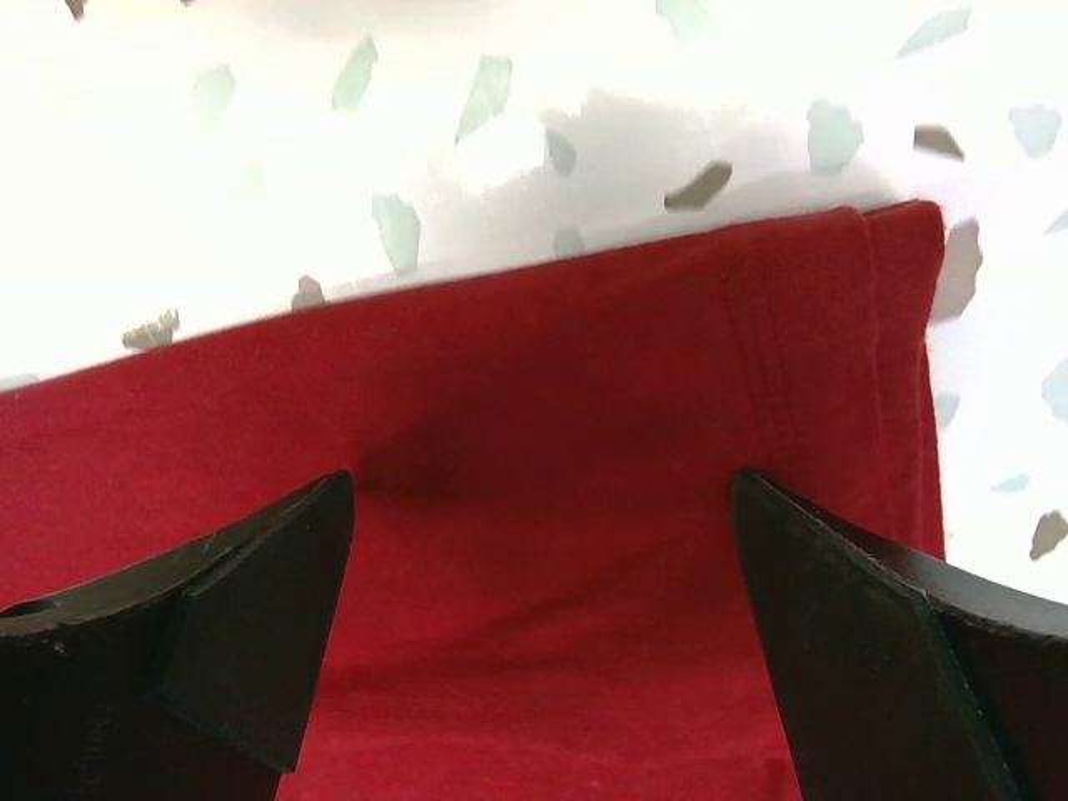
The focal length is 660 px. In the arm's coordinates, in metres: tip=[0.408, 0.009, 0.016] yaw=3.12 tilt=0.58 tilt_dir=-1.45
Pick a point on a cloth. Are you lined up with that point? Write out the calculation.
Cloth: at (543, 426)
Going straight down, the gripper lands at: (542, 486)
Offset right in the image ≈ 0.001 m
Offset up in the image ≈ 0.015 m
Image right, in the arm's axes = (cos(yaw), sin(yaw)) = (cos(3.12), sin(3.12)) = (-1.000, 0.022)
Image up, in the arm's axes = (-sin(yaw), cos(yaw)) = (-0.022, -1.000)
Move = offset right · image right + offset up · image up = 0.001 · (-1.000, 0.022) + 0.015 · (-0.022, -1.000) = (-0.001, -0.015) m
Target = tip + move = (0.408, 0.009) + (-0.001, -0.015) = (0.407, -0.006) m
Length of the move = √((-0.001)² + (-0.015)²) = 0.015 m
Lined up (within 0.02 m)? 0.015 < 0.02, so yes
